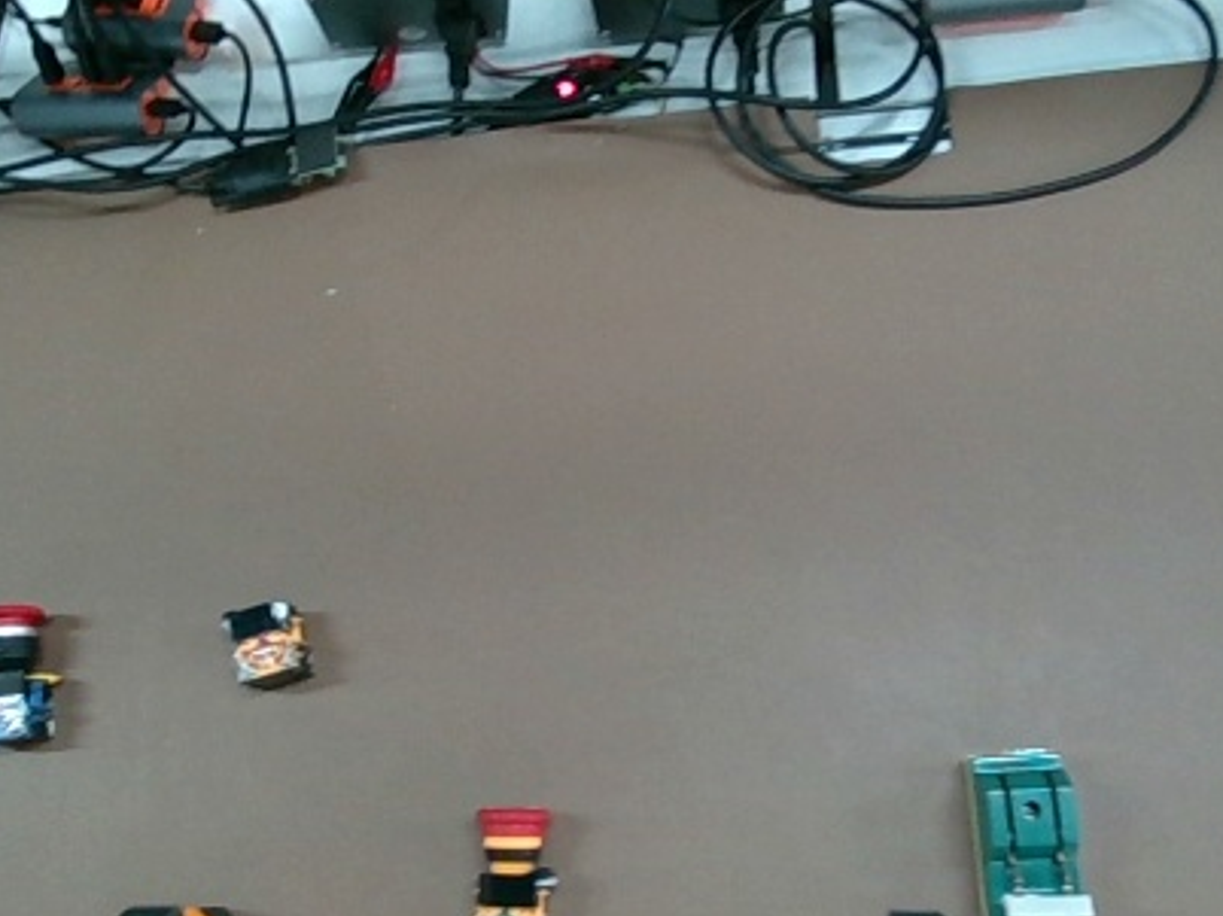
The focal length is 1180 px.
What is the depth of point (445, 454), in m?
0.698
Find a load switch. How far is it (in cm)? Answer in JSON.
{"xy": [1032, 881], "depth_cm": 56.1}
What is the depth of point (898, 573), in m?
0.645
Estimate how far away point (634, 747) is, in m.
0.638
